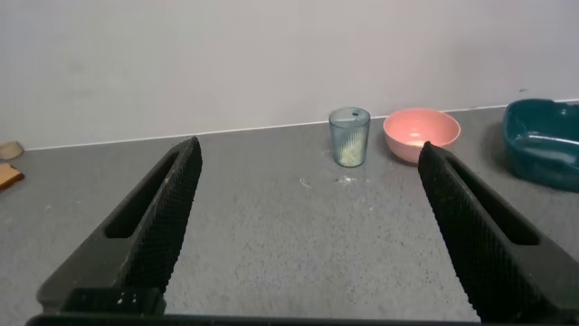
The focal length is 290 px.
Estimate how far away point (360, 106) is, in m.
0.774
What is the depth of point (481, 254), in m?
0.081
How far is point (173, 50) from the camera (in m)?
0.727
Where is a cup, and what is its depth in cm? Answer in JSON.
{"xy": [349, 137], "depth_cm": 59.4}
